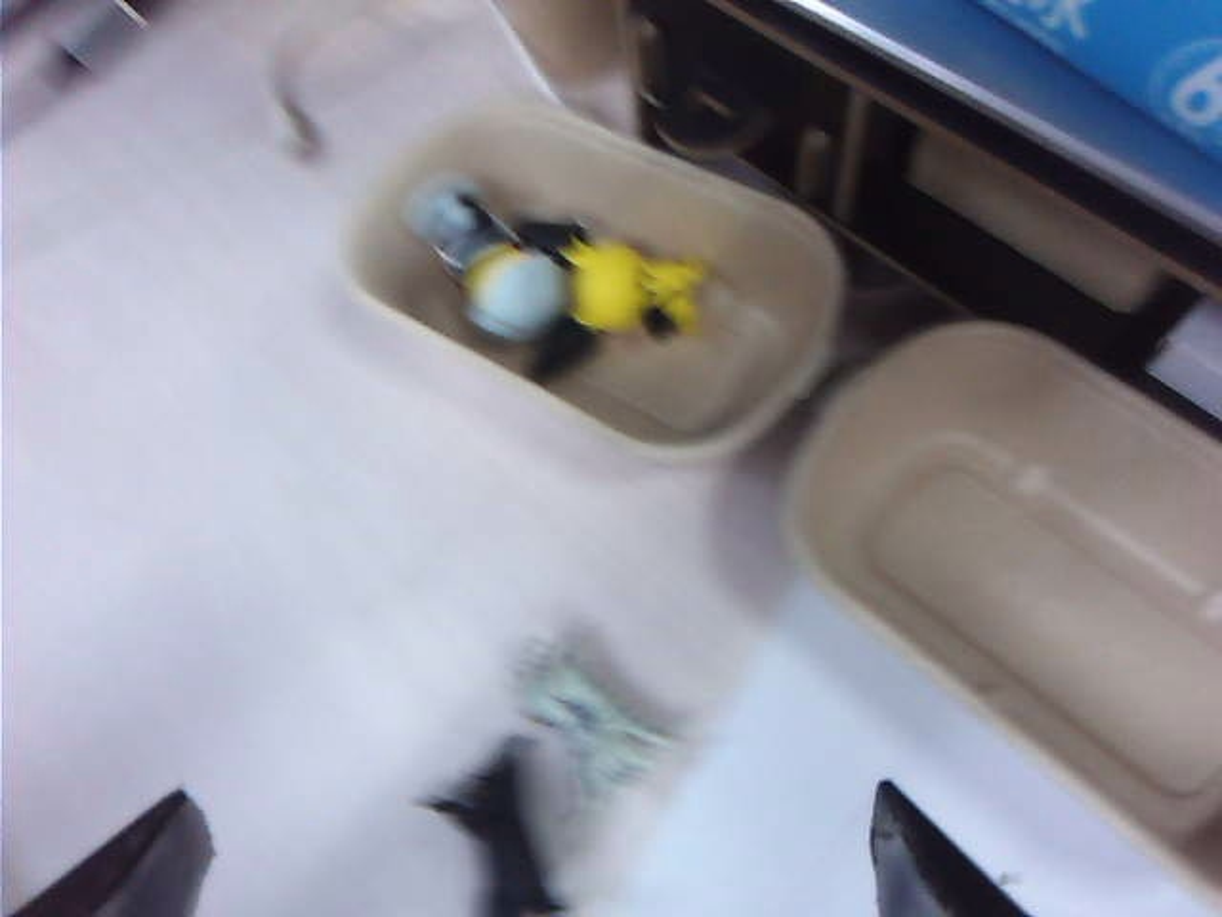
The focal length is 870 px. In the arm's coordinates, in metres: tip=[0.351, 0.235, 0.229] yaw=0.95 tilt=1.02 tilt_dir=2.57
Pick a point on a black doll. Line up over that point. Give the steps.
Black doll: pixel (501, 826)
Spot straight below the gripper: (653, 863)
Offset right in the picture ≈ -0.049 m
Offset up in the picture ≈ 0.010 m
Picture right, in the arm's axes = (cos(yaw), sin(yaw)) = (cos(0.95), sin(0.95)) = (0.582, 0.813)
Picture up, in the arm's axes = (-sin(yaw), cos(yaw)) = (-0.813, 0.582)
Move = offset right × picture right + offset up × picture up = -0.049 × (0.582, 0.813) + 0.010 × (-0.813, 0.582) = (-0.037, -0.034) m
New position = tip + move = (0.351, 0.235) + (-0.037, -0.034) = (0.314, 0.201) m
Length of the move = √((-0.037)² + (-0.034)²) = 0.050 m
Already lined up (within 0.02 m)? 0.050 ≥ 0.02, so no
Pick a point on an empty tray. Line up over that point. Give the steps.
Empty tray: pixel (1030, 574)
Spot straight below the gripper: (653, 863)
Offset right in the picture ≈ 0.128 m
Offset up in the picture ≈ 0.091 m
Picture right, in the arm's axes = (cos(yaw), sin(yaw)) = (cos(0.95), sin(0.95)) = (0.582, 0.813)
Picture up, in the arm's axes = (-sin(yaw), cos(yaw)) = (-0.813, 0.582)
Move = offset right × picture right + offset up × picture up = 0.128 × (0.582, 0.813) + 0.091 × (-0.813, 0.582) = (0.001, 0.157) m
New position = tip + move = (0.351, 0.235) + (0.001, 0.157) = (0.352, 0.392) m
Length of the move = √(0.001² + 0.157²) = 0.157 m
Already lined up (within 0.02 m)? 0.157 ≥ 0.02, so no
